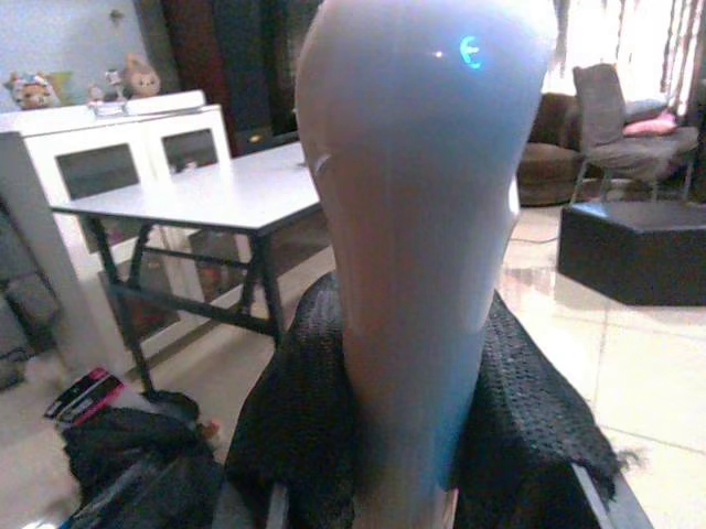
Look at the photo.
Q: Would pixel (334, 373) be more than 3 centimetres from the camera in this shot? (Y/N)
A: Y
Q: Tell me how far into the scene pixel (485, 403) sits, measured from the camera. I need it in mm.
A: about 61 millimetres
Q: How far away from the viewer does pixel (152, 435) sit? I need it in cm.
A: about 86.5 centimetres
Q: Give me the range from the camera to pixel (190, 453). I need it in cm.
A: about 91.0 centimetres
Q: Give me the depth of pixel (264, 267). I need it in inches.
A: about 30.5 inches
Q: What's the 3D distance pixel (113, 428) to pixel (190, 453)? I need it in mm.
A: about 154 millimetres
